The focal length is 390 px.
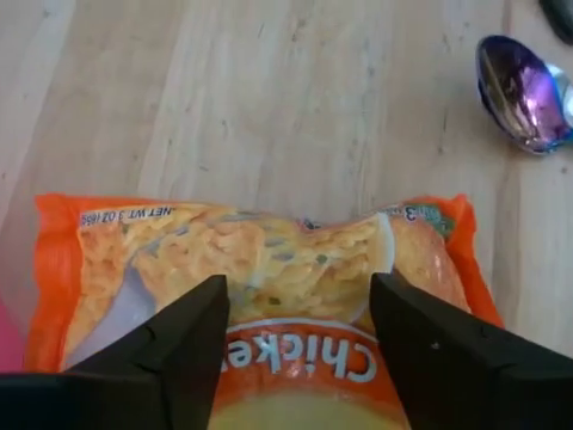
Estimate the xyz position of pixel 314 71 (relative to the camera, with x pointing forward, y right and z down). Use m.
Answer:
(0.155, 0.011, -0.057)

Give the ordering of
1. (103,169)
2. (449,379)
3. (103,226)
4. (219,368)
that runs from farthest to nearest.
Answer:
(103,169), (103,226), (219,368), (449,379)

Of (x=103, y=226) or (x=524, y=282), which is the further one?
(x=524, y=282)

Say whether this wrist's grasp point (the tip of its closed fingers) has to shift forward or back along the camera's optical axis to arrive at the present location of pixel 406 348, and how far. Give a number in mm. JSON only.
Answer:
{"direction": "back", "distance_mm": 24}

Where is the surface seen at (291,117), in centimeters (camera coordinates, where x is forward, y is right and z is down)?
(15.1, 0.2, -3.8)

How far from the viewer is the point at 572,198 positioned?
0.504 feet

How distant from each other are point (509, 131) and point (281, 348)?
11.7 cm

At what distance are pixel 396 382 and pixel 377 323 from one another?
0.049ft

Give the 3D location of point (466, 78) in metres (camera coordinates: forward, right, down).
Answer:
(0.160, 0.072, -0.055)

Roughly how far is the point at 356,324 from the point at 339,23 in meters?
0.122

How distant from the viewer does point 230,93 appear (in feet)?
0.494

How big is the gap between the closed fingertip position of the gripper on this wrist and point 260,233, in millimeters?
18

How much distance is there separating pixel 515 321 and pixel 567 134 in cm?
7.4

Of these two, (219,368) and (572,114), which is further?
(572,114)

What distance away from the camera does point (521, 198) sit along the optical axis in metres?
0.152

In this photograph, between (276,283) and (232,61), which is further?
(232,61)

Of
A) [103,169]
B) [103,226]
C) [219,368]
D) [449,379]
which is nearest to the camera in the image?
[449,379]

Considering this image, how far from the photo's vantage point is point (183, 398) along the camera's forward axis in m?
0.067

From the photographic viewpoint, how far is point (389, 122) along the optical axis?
154 mm

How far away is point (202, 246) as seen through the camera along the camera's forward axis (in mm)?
109

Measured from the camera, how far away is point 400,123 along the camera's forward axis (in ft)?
0.505

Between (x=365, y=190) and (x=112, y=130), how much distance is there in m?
0.099

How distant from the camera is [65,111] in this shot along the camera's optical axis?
0.143 m

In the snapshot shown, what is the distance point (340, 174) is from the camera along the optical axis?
148 mm

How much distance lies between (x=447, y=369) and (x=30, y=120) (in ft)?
0.521

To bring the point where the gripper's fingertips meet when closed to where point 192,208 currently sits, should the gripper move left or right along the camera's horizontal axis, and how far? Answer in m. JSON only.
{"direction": "left", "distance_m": 0.031}

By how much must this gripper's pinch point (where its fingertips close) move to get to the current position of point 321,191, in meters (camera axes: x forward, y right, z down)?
(0.036, 0.010, -0.029)
